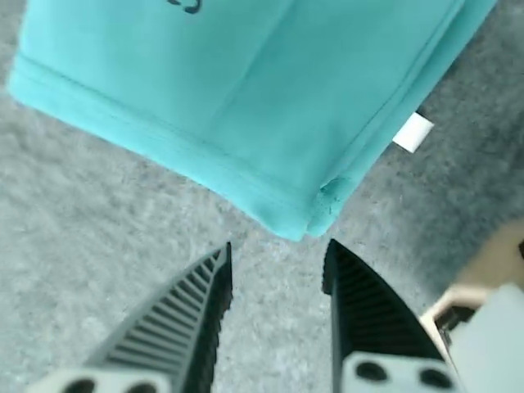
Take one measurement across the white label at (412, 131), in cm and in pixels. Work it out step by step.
Physical span ≈ 1.0 cm
Edge pixels: (403, 125), (423, 139)
Apparent span = √((423 − 403)² + (139 − 125)²) = 24 px
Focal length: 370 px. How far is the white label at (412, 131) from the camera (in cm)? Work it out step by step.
Distance = focal length × physical span ÷ apparent span = 370 × 1.0 ÷ 24 = 15.4 cm
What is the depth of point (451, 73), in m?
0.139
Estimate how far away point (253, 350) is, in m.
0.199
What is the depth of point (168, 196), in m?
0.172
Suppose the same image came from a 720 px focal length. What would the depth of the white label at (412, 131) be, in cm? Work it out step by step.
Distance = focal length × physical span ÷ apparent span = 720 × 1.0 ÷ 24 = 30.0 cm
